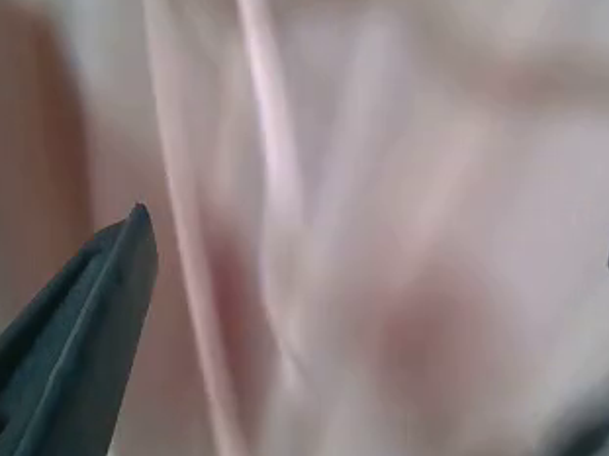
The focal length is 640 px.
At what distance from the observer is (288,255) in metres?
0.60

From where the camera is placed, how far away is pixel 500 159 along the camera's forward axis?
50.1 cm

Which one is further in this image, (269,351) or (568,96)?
(269,351)

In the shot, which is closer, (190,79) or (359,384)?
(190,79)

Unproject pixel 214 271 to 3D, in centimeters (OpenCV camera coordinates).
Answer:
(-8.6, 4.3, 62.3)

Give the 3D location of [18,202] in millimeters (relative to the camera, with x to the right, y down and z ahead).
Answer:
(-254, -22, 586)

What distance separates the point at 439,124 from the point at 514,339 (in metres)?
0.28

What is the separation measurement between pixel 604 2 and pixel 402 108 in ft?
0.50

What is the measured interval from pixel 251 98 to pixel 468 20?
0.545 feet

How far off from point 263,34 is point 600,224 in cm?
31.8

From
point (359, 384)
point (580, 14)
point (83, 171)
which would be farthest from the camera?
point (359, 384)

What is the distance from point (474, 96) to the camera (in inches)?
18.48

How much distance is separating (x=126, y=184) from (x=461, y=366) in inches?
15.85

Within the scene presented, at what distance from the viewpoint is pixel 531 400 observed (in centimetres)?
72.3

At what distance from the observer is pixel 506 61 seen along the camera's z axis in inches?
17.61

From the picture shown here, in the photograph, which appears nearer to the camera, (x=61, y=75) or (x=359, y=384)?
(x=61, y=75)

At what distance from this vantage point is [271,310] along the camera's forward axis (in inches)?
25.91

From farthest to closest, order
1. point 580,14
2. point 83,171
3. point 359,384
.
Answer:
point 359,384
point 83,171
point 580,14

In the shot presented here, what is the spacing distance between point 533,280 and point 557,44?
0.24 meters

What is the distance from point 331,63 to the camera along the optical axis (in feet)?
1.51

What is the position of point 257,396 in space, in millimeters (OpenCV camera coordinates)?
(-56, 207, 775)

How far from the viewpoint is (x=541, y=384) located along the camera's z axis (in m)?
0.70

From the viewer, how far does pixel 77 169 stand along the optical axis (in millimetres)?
553
